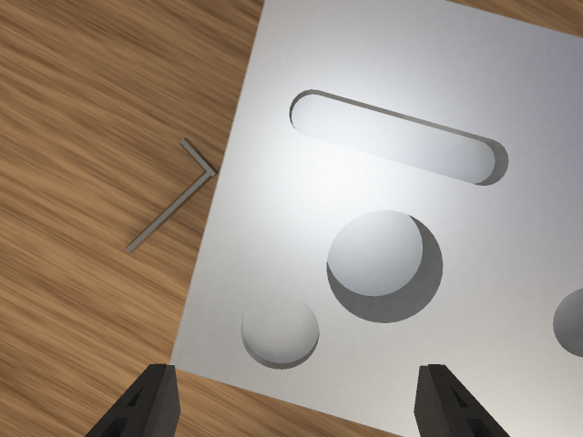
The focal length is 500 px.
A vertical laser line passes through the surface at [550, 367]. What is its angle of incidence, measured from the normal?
Around 0 deg

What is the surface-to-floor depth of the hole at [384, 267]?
Around 3cm

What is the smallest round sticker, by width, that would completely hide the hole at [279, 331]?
Around 3cm

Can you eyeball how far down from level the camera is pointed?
Around 82 deg

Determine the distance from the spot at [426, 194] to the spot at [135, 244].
Around 14cm

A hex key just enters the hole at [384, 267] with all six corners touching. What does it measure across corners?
Around 4cm

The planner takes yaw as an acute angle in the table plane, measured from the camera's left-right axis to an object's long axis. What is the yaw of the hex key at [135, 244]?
Around 43 deg

